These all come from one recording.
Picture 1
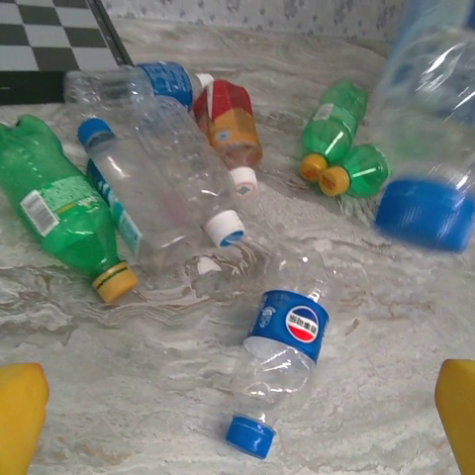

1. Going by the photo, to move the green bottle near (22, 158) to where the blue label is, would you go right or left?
Right.
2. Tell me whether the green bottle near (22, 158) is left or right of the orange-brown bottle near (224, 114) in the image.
Left.
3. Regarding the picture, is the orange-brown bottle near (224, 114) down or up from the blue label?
Up.
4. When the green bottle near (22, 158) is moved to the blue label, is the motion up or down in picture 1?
Down.
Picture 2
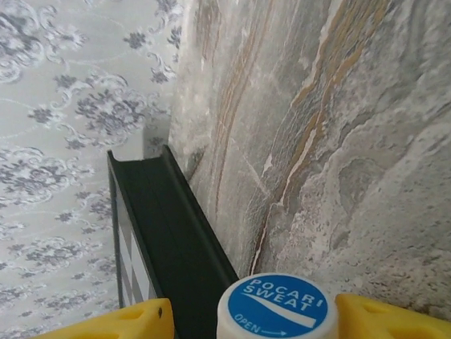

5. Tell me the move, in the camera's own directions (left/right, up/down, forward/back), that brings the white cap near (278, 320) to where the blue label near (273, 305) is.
Left by 0.1 cm, up by 0.2 cm, forward by 0.4 cm.
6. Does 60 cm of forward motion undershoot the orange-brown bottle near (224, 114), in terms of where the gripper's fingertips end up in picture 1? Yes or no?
No.
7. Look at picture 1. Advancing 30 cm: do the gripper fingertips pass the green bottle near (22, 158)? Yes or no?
Yes.
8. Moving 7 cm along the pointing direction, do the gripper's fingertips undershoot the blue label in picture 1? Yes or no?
Yes.
